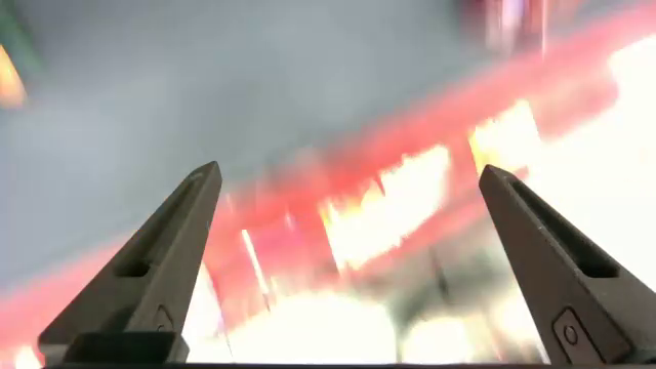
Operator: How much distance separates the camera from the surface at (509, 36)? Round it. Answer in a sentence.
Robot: The range from the camera to the surface at (509, 36) is 20 cm.
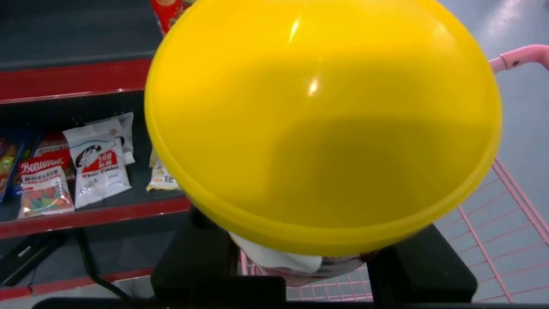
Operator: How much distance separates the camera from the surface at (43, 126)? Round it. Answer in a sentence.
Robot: The range from the camera to the surface at (43, 126) is 81 cm.
